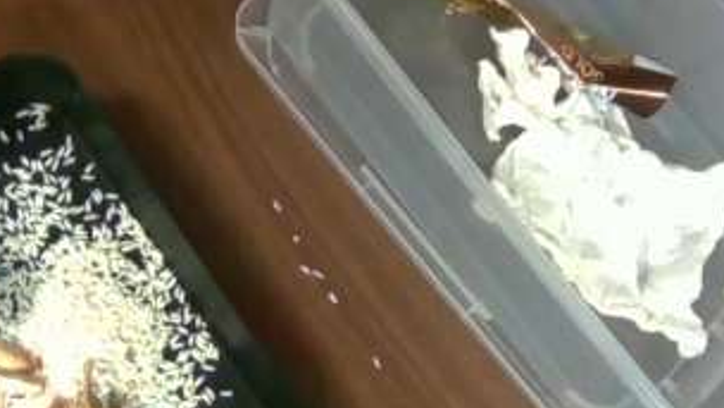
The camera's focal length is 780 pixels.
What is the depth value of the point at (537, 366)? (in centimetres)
around 40.4 cm
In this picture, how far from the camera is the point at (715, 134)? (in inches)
around 17.8 in
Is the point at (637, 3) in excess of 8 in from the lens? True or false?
true
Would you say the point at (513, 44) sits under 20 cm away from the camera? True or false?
false
